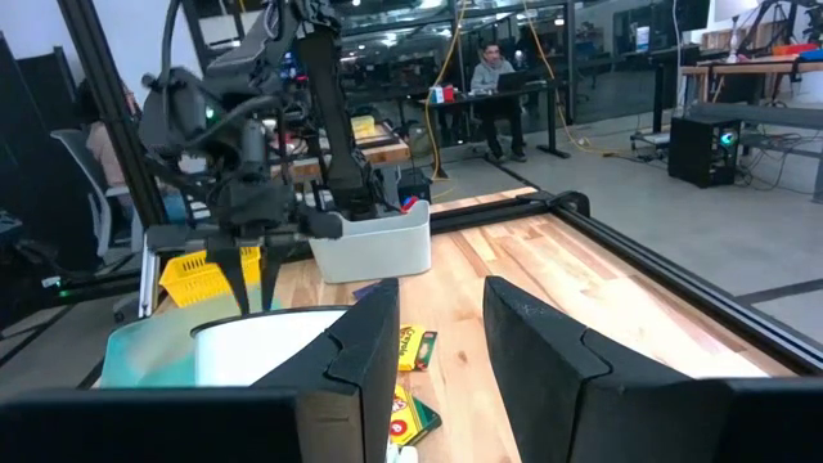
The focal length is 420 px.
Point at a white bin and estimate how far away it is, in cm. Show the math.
Location: (381, 250)
Edge pixels: (317, 263), (428, 234)
Span in pixels = √((428 − 317)² + (263 − 234)²) = 115 px
Real span ≈ 18.1 cm
Distance = focal length × real span ÷ span in pixels = 420 × 18.1 ÷ 115 = 66.1 cm
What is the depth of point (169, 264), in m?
0.697
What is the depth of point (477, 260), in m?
0.678
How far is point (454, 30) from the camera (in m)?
4.368
